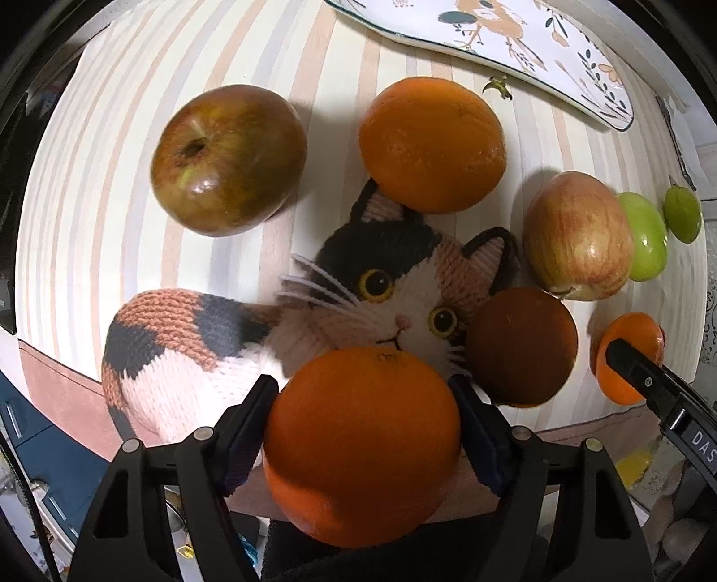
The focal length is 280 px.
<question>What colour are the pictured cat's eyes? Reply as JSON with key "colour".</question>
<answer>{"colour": "yellow"}</answer>
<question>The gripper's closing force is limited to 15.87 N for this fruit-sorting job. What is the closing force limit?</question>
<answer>The closing force limit is 15.87 N.</answer>
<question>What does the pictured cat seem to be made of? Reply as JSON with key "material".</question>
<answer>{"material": "knitted yarn"}</answer>
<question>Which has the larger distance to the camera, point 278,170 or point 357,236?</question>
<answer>Point 357,236.</answer>
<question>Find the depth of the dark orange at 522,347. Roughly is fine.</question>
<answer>9 cm.</answer>
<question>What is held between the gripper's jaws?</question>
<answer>An orange fruit</answer>
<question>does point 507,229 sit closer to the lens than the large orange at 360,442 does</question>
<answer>No.</answer>
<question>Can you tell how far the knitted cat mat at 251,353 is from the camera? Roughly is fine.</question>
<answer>13 cm.</answer>
